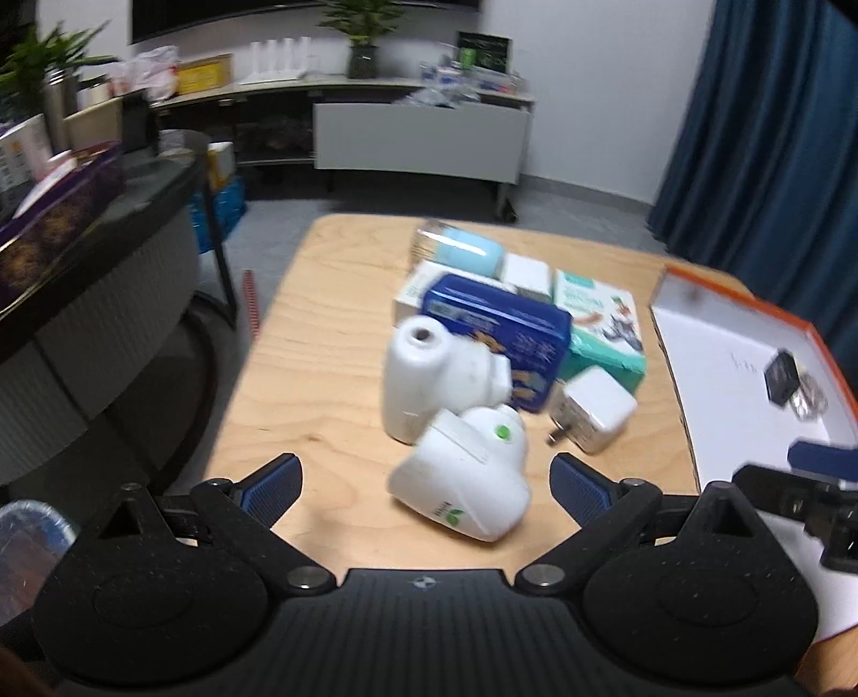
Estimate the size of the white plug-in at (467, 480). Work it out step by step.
Real span ≈ 6.3 cm
Opposite edges: (438, 522), (516, 412)
Span in the image = √((516 - 438)² + (522 - 412)²) = 135 px
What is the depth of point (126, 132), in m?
0.409
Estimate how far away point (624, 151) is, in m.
1.396
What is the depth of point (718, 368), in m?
0.293
